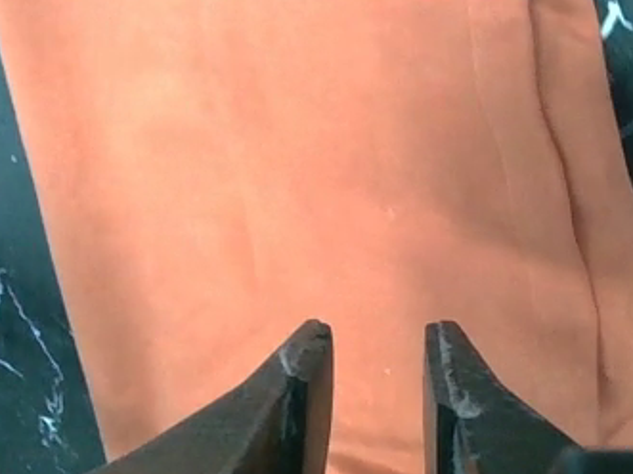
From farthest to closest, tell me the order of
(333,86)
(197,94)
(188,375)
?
(188,375)
(197,94)
(333,86)

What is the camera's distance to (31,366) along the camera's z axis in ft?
1.011

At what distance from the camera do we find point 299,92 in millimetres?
193

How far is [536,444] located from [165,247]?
0.169 metres

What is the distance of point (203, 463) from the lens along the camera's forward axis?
0.274ft

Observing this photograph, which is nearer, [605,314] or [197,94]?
[605,314]

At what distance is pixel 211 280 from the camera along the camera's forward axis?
0.236m

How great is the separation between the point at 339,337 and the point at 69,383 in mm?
126

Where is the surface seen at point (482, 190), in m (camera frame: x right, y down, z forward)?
(0.036, -0.010, 0.177)

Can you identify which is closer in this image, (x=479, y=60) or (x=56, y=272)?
(x=479, y=60)

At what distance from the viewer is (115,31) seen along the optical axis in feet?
0.710

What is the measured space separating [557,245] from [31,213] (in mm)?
168

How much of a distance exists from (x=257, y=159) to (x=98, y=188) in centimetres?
5.8

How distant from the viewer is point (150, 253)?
0.245 meters

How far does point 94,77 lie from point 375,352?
10.4 cm

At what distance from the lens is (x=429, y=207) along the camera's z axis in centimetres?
18.7

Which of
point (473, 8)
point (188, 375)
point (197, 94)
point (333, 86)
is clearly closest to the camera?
point (473, 8)

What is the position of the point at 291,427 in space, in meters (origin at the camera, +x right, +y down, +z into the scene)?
(-0.003, 0.025, 0.108)

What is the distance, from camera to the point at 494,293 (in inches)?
7.33

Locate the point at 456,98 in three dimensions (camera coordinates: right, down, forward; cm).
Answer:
(2.9, -2.9, 17.1)

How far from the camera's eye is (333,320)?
0.704 feet

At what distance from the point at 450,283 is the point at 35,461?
21.6 cm

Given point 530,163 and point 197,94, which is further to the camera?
point 197,94
